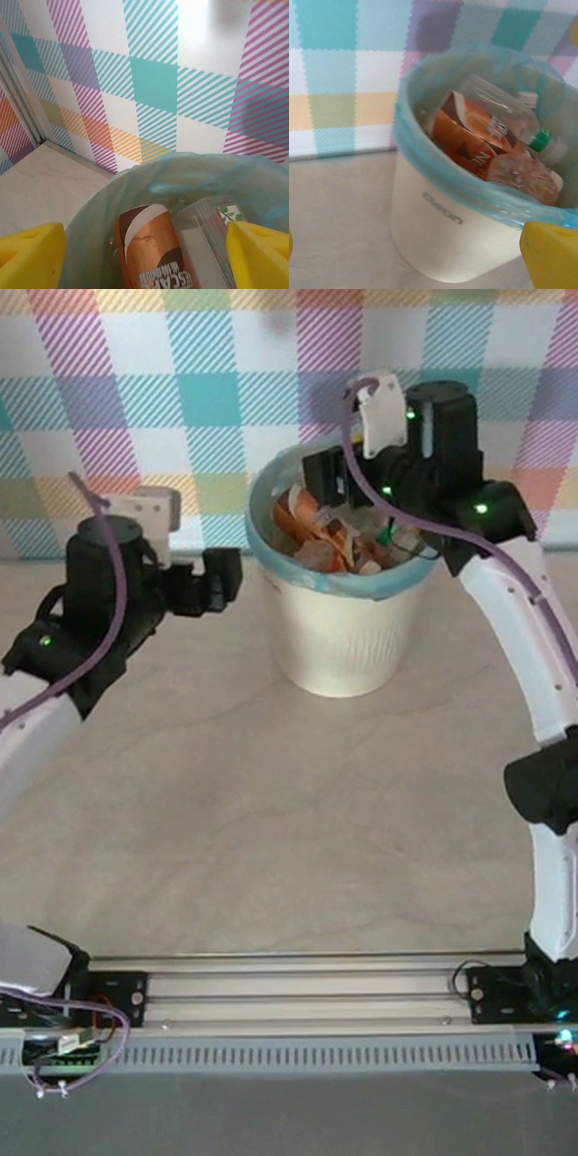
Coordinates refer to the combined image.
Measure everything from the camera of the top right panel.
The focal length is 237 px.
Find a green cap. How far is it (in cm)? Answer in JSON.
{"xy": [534, 141], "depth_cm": 30.6}
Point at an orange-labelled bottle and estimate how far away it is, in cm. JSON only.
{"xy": [465, 129], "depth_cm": 24.9}
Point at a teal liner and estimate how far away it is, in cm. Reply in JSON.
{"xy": [414, 151], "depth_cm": 21.8}
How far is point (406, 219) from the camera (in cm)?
33.2
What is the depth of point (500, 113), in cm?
30.9
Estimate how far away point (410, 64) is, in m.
0.45
